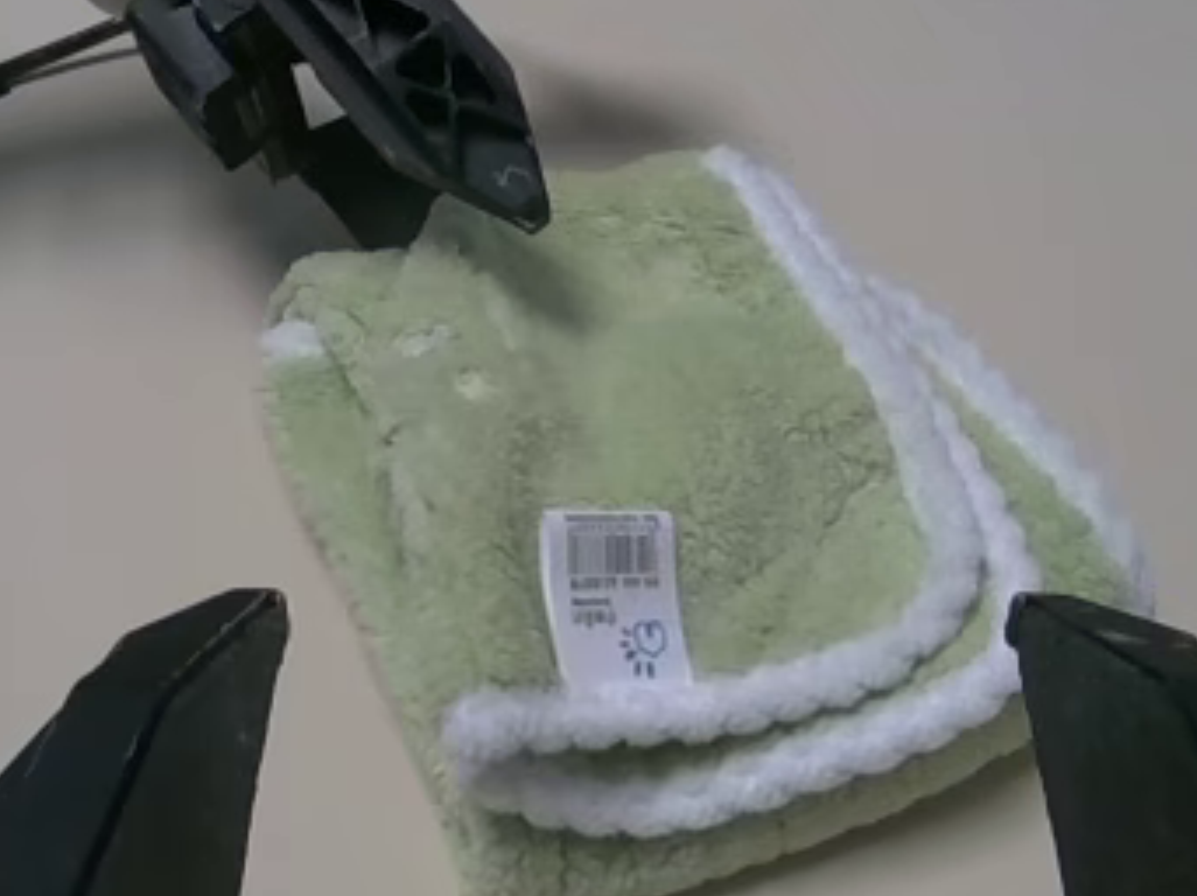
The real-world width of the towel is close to 14.5 cm.
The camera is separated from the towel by 27.8 cm.
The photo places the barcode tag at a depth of 23.3 cm.
